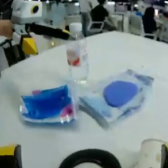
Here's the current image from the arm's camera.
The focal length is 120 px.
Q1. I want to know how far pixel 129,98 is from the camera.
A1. Pixel 129,98 lies at roughly 0.288 m from the camera.

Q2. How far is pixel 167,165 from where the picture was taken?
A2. Pixel 167,165 appears at a camera distance of 0.055 m.

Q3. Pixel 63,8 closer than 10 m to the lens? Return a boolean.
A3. True

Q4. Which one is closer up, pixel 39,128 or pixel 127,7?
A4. For pixel 39,128 versus pixel 127,7, closer to the camera is pixel 39,128.

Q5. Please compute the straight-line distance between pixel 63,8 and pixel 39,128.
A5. The estimated distance from pixel 39,128 to pixel 63,8 is 5.213 m.

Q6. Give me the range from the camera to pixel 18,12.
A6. The z-distance from the camera to pixel 18,12 is 0.233 m.

